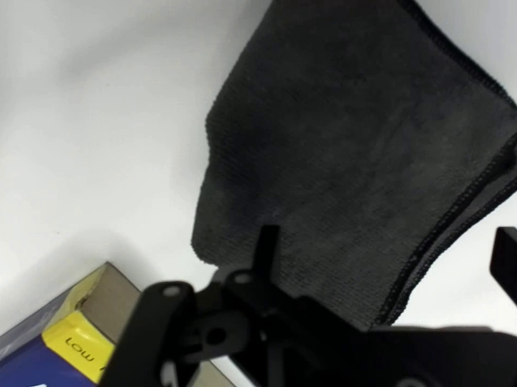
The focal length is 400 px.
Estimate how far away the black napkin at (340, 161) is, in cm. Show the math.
Actual span: about 15.3 cm
Edge pixels: (237, 62), (438, 256)
Apparent span = sqrt((438 - 237)^2 + (256 - 62)^2) = 279 px
Distance from the camera = focal length * actual span / apparent span = 400 * 15.3 / 279 = 21.9 cm
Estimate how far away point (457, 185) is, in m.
0.215
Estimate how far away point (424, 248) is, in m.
0.225
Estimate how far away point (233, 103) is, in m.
0.189
